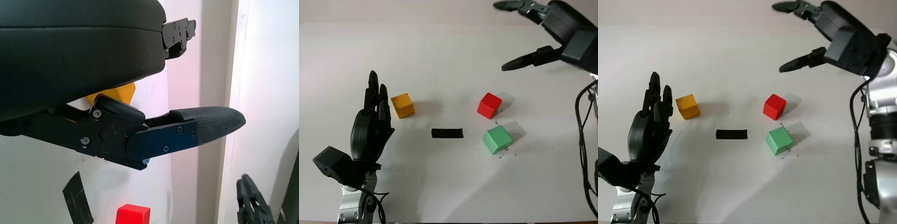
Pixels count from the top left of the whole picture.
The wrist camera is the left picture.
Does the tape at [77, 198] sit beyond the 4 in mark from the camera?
yes

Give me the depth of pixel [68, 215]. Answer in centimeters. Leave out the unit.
18.4

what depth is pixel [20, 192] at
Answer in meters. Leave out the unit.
0.137

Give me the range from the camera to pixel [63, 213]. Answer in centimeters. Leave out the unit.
17.8

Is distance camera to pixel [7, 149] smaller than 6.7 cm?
no

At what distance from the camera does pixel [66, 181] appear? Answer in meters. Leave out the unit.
0.180

